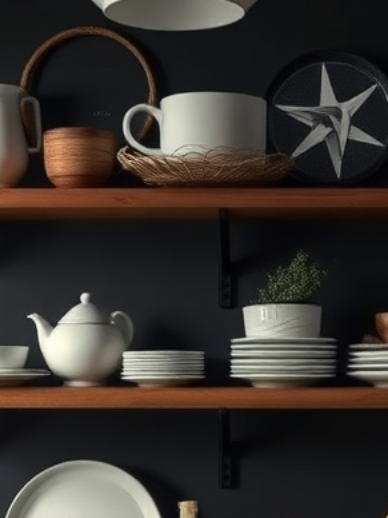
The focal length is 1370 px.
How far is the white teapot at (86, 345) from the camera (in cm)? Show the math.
Endpoints: (42, 357), (132, 322)
Physical span ≈ 22.9 cm
Span in pixels = √((132 - 42)² + (357 - 322)²) = 97 px
Distance = focal length × physical span / span in pixels = 1370 × 22.9 / 97 = 323.4 cm
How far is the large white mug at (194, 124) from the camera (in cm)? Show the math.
Endpoints: (122, 126), (267, 123)
Physical span ≈ 33.3 cm
Span in pixels = √((267 - 122)² + (126 - 123)²) = 145 px
Distance = focal length × physical span / span in pixels = 1370 × 33.3 / 145 = 314.6 cm
